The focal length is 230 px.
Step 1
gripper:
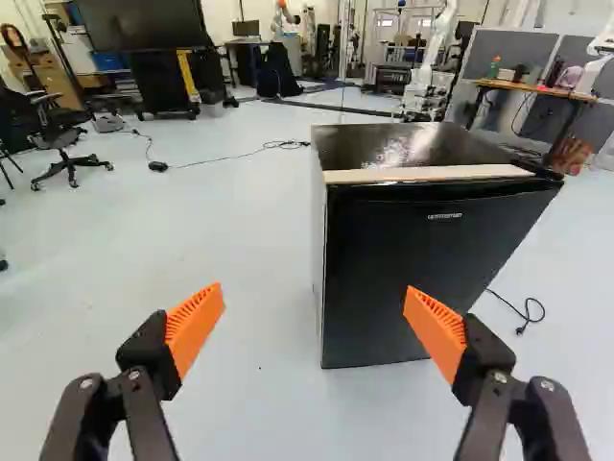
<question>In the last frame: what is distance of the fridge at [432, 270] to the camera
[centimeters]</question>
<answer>About 56.0 centimetres</answer>
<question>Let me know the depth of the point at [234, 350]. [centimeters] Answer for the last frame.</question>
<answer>About 94.6 centimetres</answer>
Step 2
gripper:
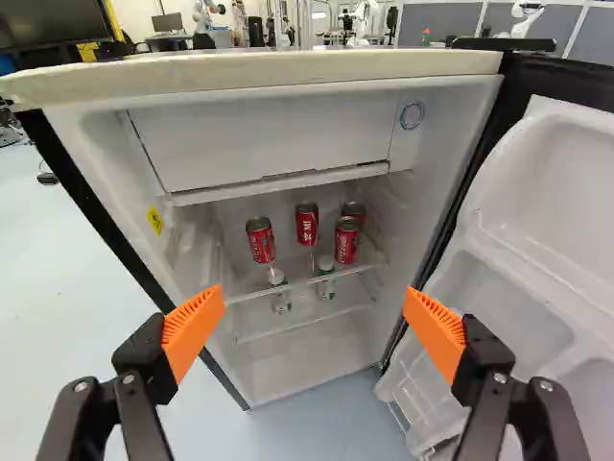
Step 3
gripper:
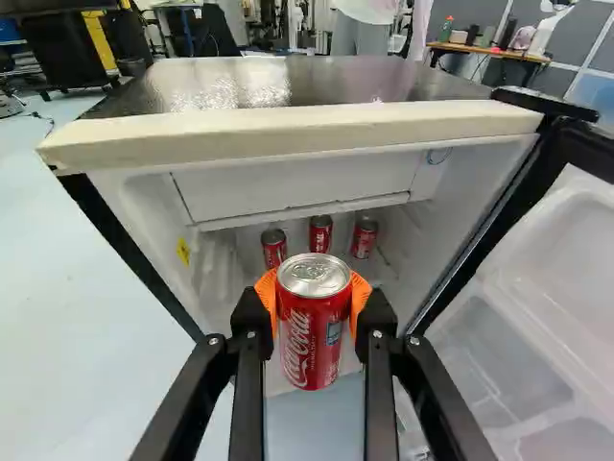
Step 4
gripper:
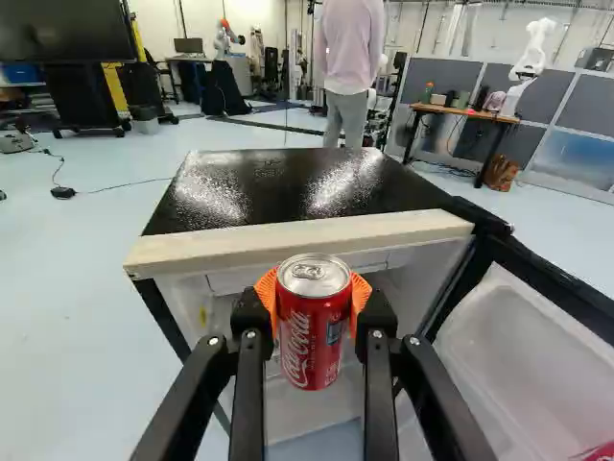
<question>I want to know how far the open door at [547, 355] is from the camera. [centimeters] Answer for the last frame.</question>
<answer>About 26.8 centimetres</answer>
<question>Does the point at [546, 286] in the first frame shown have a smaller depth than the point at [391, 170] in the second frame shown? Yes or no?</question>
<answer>No</answer>
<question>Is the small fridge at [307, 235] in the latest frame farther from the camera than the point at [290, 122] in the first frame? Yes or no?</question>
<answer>No</answer>
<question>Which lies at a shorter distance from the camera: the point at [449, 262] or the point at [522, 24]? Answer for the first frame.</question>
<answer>The point at [449, 262]</answer>
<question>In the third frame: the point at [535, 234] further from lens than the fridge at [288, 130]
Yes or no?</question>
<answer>Yes</answer>
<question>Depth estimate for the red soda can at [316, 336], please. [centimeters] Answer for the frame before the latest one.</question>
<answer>About 16.1 centimetres</answer>
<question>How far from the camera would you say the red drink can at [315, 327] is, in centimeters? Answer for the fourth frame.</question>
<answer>About 15.2 centimetres</answer>
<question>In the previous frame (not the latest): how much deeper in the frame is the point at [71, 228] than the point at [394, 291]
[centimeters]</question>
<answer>About 61.3 centimetres</answer>
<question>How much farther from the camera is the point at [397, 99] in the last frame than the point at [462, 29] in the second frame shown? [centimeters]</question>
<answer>63.2 centimetres</answer>
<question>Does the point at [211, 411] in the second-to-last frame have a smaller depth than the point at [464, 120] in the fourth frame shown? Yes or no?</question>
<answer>Yes</answer>
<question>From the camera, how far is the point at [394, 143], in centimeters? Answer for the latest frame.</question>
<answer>About 323.3 centimetres</answer>
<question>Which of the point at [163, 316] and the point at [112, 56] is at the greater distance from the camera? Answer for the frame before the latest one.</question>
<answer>The point at [112, 56]</answer>
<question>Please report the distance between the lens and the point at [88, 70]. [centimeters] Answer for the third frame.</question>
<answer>About 281.6 centimetres</answer>
